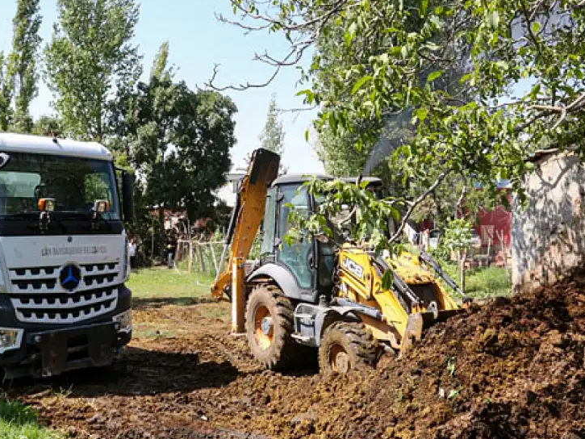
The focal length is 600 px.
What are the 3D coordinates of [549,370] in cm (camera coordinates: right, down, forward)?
(198, 117, 469)

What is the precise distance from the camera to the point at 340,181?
4.40m

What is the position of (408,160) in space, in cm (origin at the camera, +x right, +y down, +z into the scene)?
(96, -49, 502)

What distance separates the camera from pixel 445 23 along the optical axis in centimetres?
699

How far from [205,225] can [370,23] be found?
969 inches

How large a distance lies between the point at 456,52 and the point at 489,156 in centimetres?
253

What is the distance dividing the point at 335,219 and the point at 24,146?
136 inches

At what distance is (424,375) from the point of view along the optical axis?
5.10m

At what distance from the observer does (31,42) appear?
28.3m

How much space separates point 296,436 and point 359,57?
4.00m

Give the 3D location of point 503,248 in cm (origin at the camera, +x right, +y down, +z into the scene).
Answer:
(705, 97, 2037)

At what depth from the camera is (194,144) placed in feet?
95.0

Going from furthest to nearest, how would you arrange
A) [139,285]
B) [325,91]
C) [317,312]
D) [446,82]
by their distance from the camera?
[139,285] > [446,82] > [317,312] > [325,91]

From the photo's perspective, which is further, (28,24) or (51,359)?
(28,24)

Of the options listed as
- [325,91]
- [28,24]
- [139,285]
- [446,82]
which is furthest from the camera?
[28,24]

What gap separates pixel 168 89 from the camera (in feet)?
94.0

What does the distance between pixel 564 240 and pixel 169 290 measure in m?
12.6

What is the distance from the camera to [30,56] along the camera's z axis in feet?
92.9

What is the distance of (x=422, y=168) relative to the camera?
517 centimetres

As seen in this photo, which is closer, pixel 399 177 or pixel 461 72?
pixel 399 177

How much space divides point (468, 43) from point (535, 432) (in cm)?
439

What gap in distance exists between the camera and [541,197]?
9028 mm

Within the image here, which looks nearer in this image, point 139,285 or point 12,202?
point 12,202
